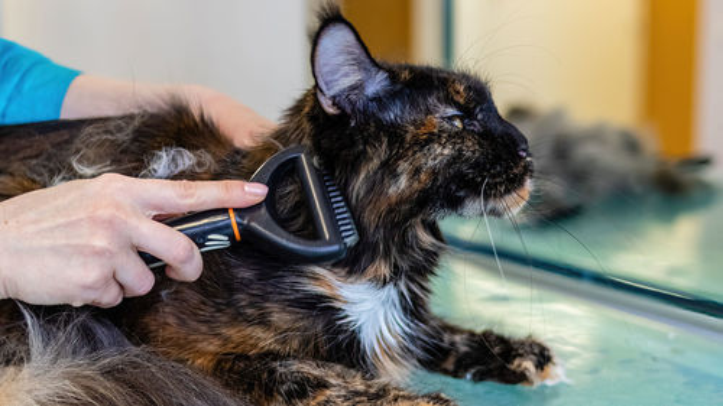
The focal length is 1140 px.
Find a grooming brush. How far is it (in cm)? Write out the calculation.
Position in the image: (268, 224)
Edge pixels: (140, 253), (346, 207)
Span in the image = √((346 − 140)² + (253 − 207)²) = 211 px
Physical span ≈ 12.5 cm
Depth = focal length × physical span / span in the image = 1140 × 12.5 / 211 = 67.5 cm
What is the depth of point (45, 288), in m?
0.67
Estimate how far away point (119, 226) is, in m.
0.66
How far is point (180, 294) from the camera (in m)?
0.72
